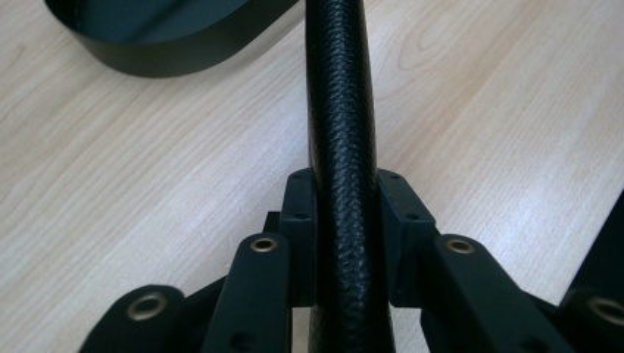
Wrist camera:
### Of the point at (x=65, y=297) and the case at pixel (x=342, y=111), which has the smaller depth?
The case at pixel (x=342, y=111) is nearer.

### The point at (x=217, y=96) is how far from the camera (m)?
I'd estimate 0.206 m.

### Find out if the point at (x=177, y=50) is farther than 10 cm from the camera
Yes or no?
Yes.

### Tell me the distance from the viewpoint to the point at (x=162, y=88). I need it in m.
The point at (x=162, y=88) sits about 0.209 m away.

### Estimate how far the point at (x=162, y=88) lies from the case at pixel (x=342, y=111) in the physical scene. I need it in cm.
Just about 16.0 cm.

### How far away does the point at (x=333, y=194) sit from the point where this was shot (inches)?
Depth: 3.6 in.

